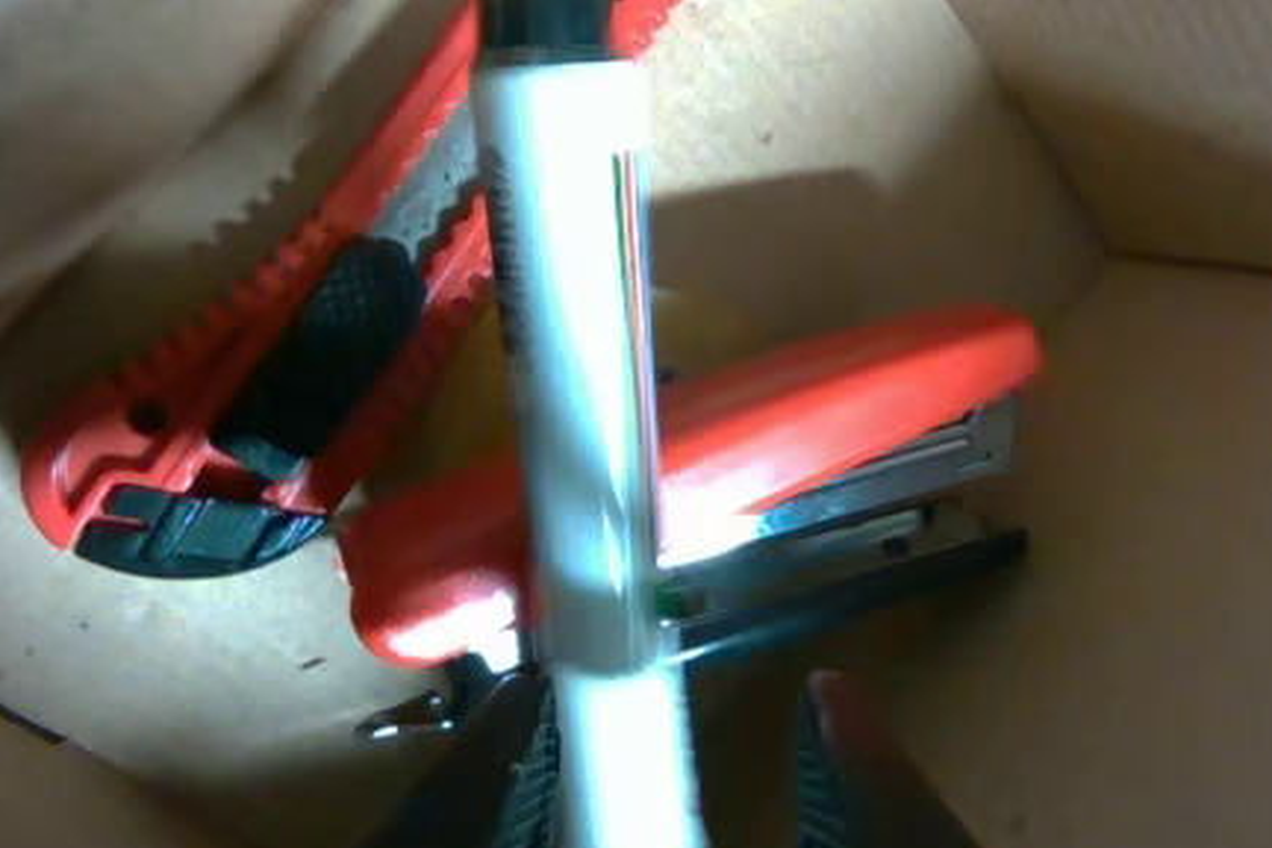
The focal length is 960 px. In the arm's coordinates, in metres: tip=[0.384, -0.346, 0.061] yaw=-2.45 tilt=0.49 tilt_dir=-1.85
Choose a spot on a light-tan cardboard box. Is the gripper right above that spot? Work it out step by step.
Light-tan cardboard box: pixel (1164, 101)
Going straight down, the gripper lands at: (652, 725)
Gap right in the picture ≈ 0.097 m
Gap up in the picture ≈ 0.068 m
Picture right, in the arm's axes = (cos(yaw), sin(yaw)) = (cos(-2.45), sin(-2.45)) = (-0.770, -0.638)
Picture up, in the arm's axes = (-sin(yaw), cos(yaw)) = (0.638, -0.770)
Move = gap right × picture right + gap up × picture up = 0.097 × (-0.770, -0.638) + 0.068 × (0.638, -0.770) = (-0.031, -0.114) m
New position = tip + move = (0.384, -0.346) + (-0.031, -0.114) = (0.353, -0.460) m
Length of the move = √((-0.031)² + (-0.114)²) = 0.118 m
Lined up (within 0.02 m)? 0.118 ≥ 0.02, so no
